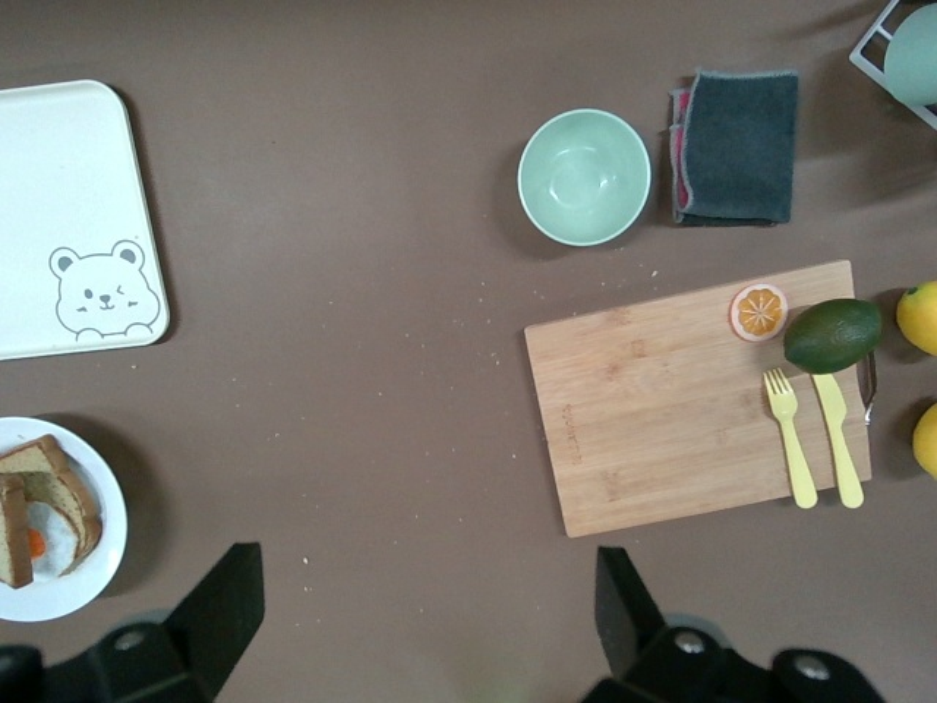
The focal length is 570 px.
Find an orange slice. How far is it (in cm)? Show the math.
Pixel: (760, 311)
Opposite edges: (729, 312), (788, 312)
Size in the image = 788 - 729 = 59 px
Real size ~ 5.8 cm
Depth = focal length * real size / size in the image = 570 * 5.8 / 59 = 56.0 cm
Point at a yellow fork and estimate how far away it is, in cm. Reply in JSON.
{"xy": [789, 437], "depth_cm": 58.5}
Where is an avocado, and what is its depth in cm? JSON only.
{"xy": [833, 334], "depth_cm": 51.0}
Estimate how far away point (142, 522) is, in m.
0.656
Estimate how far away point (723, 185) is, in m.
0.533
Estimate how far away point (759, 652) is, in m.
0.653
